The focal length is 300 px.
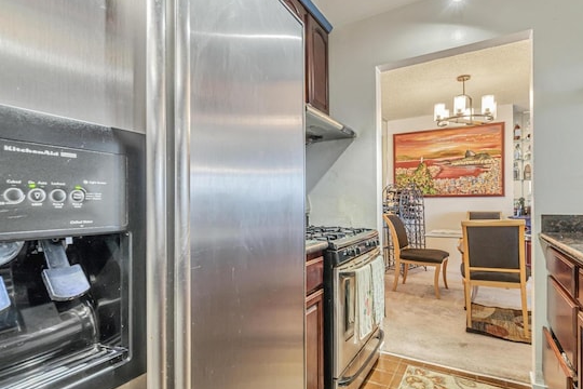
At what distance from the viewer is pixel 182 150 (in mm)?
636

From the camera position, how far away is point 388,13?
2.24 meters

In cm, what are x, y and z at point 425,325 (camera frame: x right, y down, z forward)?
(123, 119, 261)

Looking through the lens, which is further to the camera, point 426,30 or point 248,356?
point 426,30

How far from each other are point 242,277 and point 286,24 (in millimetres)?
882

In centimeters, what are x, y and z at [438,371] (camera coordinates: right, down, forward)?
(100, 119, 193)

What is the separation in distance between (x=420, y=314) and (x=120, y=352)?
291cm

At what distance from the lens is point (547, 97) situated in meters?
1.69

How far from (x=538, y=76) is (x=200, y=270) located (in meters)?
2.16

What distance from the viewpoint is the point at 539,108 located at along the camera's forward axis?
5.61 feet

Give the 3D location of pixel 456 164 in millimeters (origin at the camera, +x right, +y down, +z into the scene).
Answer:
(2704, -482, 4724)

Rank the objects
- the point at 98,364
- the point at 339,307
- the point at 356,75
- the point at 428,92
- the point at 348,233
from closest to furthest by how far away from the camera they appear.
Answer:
the point at 98,364 < the point at 339,307 < the point at 348,233 < the point at 356,75 < the point at 428,92

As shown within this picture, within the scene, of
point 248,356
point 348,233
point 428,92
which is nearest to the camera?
point 248,356

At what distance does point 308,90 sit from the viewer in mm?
2151

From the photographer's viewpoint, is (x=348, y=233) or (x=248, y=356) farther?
(x=348, y=233)

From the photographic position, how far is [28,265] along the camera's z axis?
583mm

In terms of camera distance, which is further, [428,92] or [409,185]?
[409,185]

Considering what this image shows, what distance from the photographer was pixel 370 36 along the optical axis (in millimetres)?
2319

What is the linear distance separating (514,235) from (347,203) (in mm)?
1506

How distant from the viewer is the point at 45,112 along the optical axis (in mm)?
506

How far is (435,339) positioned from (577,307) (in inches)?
55.7

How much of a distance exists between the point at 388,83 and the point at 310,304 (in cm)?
323

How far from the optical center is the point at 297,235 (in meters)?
1.09
